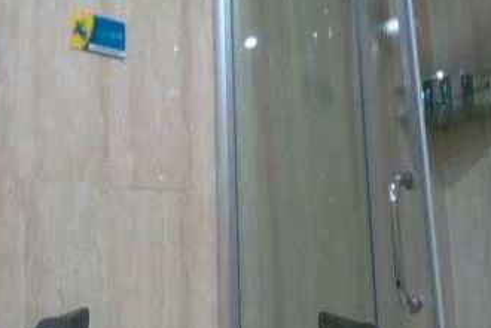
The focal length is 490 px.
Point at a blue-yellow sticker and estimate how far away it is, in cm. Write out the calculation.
Pixel: (100, 35)
Edge pixels: (71, 28), (125, 39)
Size in pixels = sqrt((125 - 71)^2 + (39 - 28)^2) = 55 px
True size ≈ 11.6 cm
Distance = focal length * true size / size in pixels = 490 * 11.6 / 55 = 103.3 cm
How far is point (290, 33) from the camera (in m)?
1.03
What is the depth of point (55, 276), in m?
0.91
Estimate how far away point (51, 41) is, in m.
0.97
